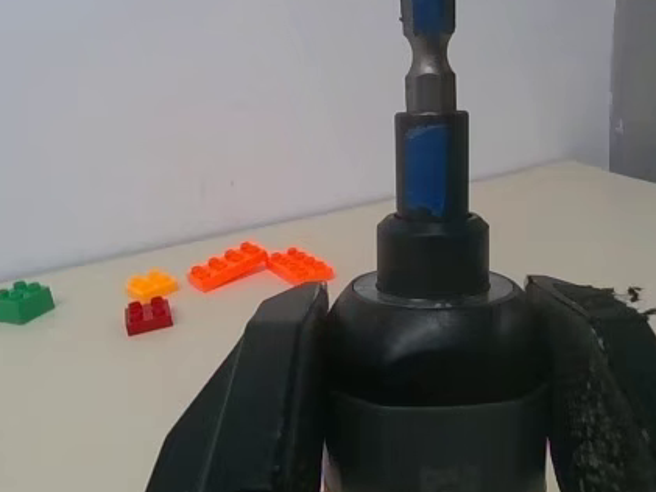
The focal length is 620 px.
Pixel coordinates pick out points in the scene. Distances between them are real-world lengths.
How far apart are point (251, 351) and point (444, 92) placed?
4.3 centimetres

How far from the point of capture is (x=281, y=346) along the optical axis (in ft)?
0.253

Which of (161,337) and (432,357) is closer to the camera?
(432,357)

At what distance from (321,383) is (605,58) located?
76.9 cm

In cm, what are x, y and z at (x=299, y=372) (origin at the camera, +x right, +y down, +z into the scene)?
(-0.3, 1.5, 7.4)

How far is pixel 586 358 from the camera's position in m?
0.072

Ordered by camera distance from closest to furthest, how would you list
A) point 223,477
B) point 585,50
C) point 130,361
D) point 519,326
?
point 223,477 < point 519,326 < point 130,361 < point 585,50

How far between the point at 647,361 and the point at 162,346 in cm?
38.9

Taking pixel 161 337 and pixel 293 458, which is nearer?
pixel 293 458

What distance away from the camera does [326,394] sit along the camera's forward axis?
8.9cm

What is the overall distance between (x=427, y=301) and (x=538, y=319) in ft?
0.054

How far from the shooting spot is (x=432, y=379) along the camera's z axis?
80 mm

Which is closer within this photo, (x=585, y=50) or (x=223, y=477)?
(x=223, y=477)

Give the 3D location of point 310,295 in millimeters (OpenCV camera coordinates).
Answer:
(-2, 7, 91)

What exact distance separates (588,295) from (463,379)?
2.1 cm

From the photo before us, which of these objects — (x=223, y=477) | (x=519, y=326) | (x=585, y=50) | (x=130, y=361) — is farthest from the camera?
(x=585, y=50)

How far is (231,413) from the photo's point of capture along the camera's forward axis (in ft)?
0.223

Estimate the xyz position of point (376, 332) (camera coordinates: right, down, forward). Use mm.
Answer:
(7, 12, 84)

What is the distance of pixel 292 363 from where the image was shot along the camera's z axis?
0.074m

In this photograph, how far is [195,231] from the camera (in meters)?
0.630

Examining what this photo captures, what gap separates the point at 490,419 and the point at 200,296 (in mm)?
432

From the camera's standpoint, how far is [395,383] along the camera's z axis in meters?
0.081

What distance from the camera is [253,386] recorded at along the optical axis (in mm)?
71
